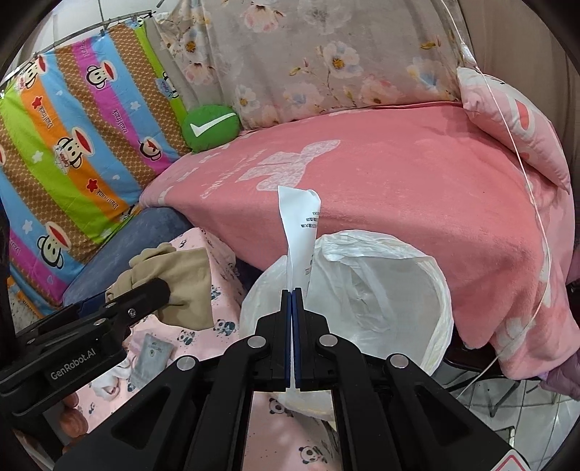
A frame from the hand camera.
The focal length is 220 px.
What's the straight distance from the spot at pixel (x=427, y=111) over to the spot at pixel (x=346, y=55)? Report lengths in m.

The direct distance between the spot at pixel (x=427, y=111) and the spot at pixel (x=346, y=55) works out to 0.369 m.

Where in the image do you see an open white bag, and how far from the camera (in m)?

(x=377, y=290), 0.331 m

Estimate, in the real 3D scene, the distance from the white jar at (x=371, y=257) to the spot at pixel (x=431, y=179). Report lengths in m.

This image doesn't seem to have a white jar in it.

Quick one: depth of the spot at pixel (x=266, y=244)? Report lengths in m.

In this image, the depth of the spot at pixel (x=266, y=244) is roughly 0.517 m.

